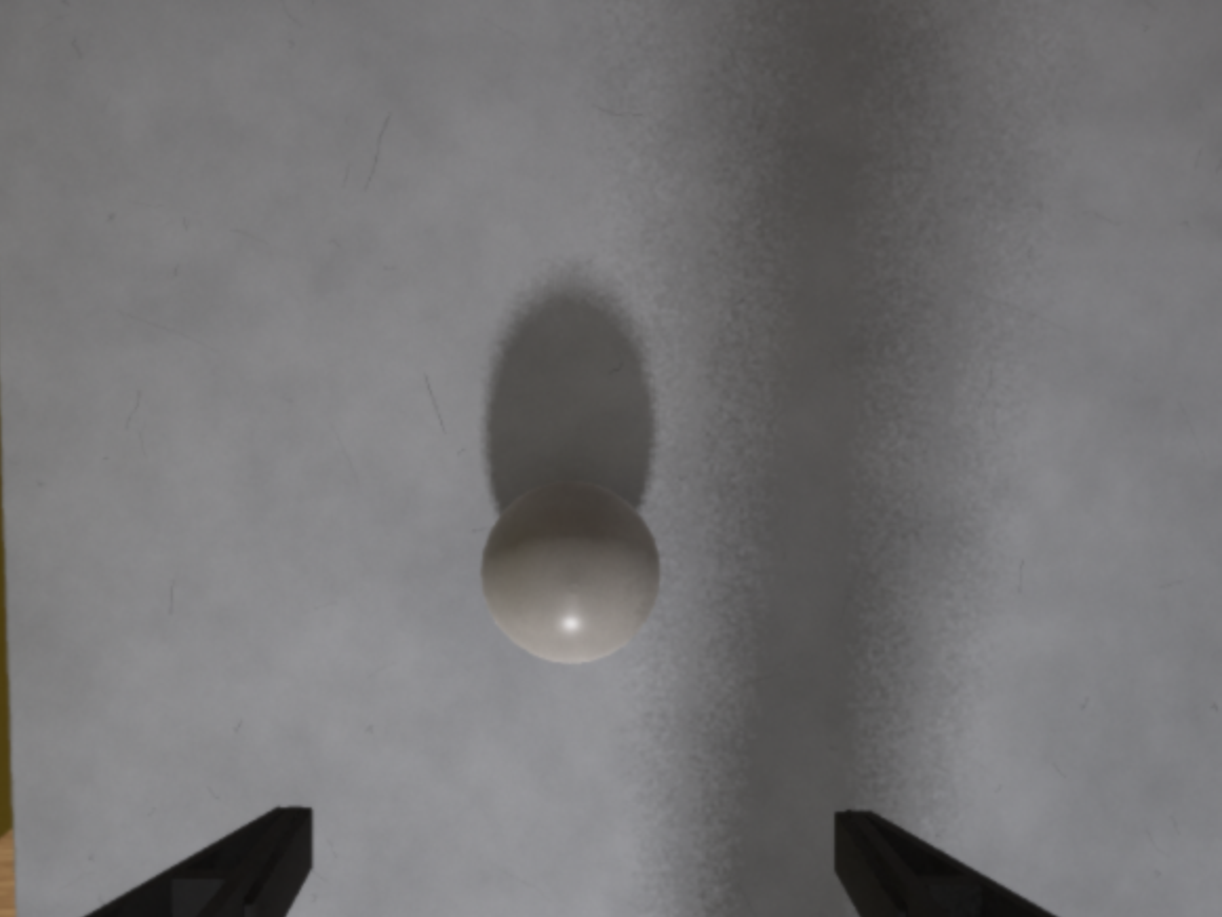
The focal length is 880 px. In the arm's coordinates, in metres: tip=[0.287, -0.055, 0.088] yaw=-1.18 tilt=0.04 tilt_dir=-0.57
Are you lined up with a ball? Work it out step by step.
Ball: pixel (569, 572)
Spot straight below the gripper: (553, 597)
Offset right in the image ≈ 0.006 m
Offset up in the image ≈ 0.008 m
Image right, in the arm's axes = (cos(yaw), sin(yaw)) = (cos(-1.18), sin(-1.18)) = (0.381, -0.925)
Image up, in the arm's axes = (-sin(yaw), cos(yaw)) = (0.925, 0.381)
Move = offset right · image right + offset up · image up = 0.006 · (0.381, -0.925) + 0.008 · (0.925, 0.381) = (0.010, -0.003) m
New position = tip + move = (0.287, -0.055) + (0.010, -0.003) = (0.297, -0.058) m
Distance to move = √(0.010² + (-0.003)²) = 0.010 m
Lined up (within 0.02 m)? 0.010 < 0.02, so yes
